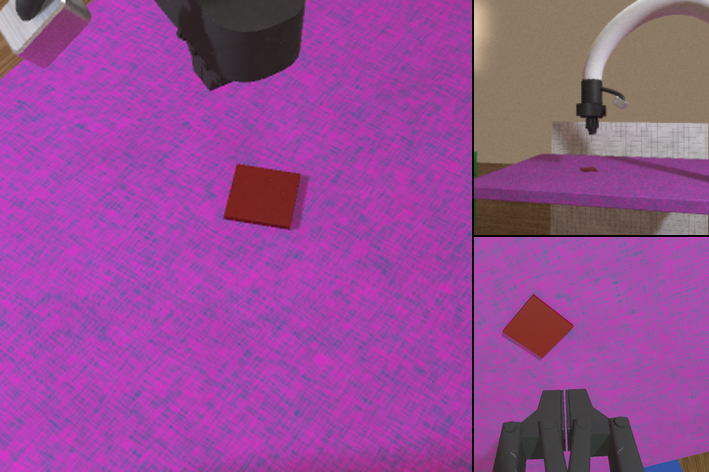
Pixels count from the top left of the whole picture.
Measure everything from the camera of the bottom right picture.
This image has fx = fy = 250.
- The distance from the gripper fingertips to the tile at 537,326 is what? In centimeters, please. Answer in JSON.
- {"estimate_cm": 12.2}
